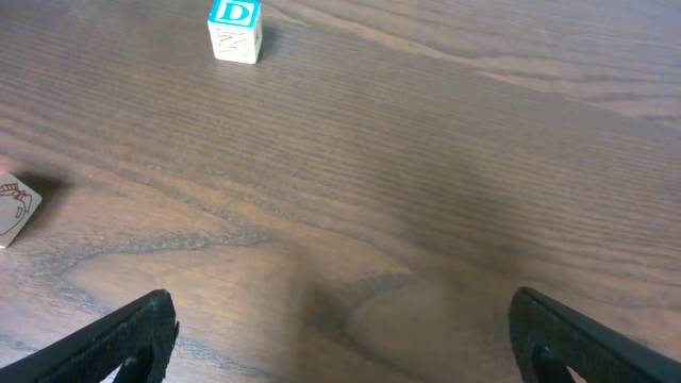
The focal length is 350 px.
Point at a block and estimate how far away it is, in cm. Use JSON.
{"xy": [235, 19], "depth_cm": 22.3}
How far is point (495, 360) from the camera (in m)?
0.18
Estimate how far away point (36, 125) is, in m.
0.20
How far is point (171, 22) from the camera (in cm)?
25.7
